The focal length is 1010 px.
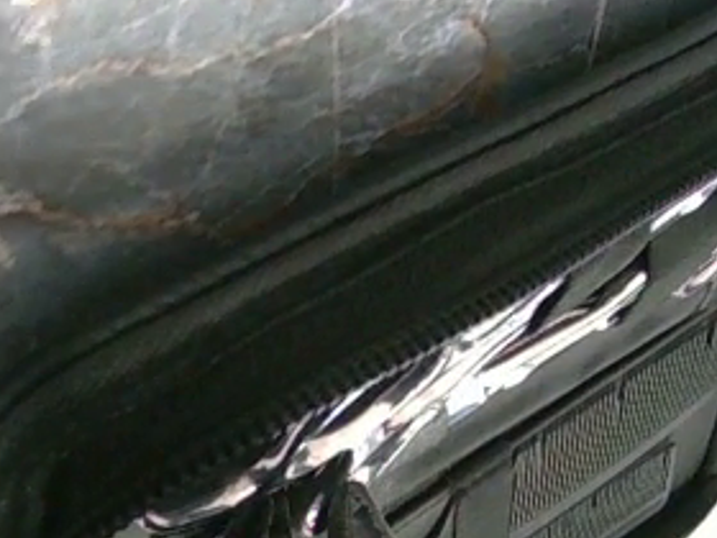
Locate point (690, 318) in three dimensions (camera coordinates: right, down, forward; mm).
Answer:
(83, 13, 255)

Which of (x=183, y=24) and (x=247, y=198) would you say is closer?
(x=183, y=24)

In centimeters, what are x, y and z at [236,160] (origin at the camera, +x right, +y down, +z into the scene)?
(-1.2, -1.1, 10.3)

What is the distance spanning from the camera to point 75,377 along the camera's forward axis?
0.098m

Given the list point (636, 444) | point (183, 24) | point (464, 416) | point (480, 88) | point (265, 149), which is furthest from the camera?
point (636, 444)

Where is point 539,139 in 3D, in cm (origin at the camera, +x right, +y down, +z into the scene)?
(2.1, -1.5, 12.2)

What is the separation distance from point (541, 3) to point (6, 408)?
0.076 meters

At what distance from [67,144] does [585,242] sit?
0.205ft

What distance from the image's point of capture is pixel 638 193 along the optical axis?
12.7 cm

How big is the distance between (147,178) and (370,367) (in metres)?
0.029

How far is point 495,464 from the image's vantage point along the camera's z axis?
223 millimetres

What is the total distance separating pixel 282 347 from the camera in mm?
100

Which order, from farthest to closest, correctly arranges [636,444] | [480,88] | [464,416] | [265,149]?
[636,444]
[464,416]
[480,88]
[265,149]

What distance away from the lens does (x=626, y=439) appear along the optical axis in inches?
10.49

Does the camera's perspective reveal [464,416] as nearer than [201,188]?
No

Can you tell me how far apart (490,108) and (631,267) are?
57 millimetres

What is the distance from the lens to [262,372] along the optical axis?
3.86 inches

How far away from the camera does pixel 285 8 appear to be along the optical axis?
0.092 metres

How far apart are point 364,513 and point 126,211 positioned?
0.158 ft

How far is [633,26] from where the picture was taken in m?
0.142

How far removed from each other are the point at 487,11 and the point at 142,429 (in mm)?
59

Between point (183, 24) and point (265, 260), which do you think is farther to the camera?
point (265, 260)

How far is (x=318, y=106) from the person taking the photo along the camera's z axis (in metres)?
0.106
